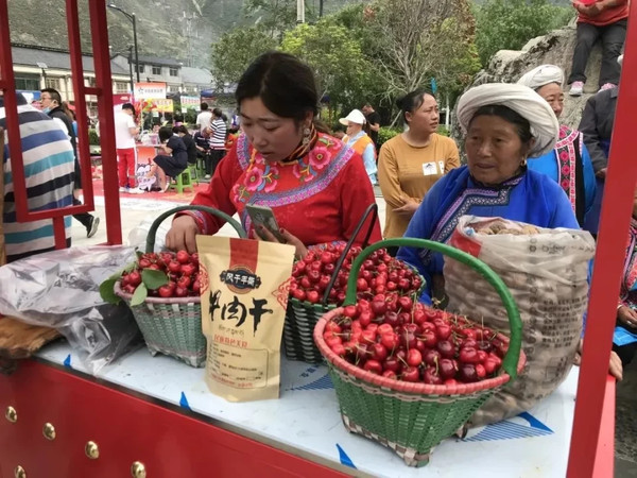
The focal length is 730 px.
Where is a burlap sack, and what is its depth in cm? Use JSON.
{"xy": [535, 296], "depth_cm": 117.8}
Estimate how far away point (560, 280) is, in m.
1.17
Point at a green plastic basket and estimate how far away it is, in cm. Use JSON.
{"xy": [414, 402], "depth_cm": 106.1}
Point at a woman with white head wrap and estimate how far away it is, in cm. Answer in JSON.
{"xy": [493, 174], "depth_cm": 156.1}
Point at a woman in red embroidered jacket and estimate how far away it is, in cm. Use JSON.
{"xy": [282, 165], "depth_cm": 170.7}
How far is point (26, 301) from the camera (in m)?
1.52
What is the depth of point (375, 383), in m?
1.06
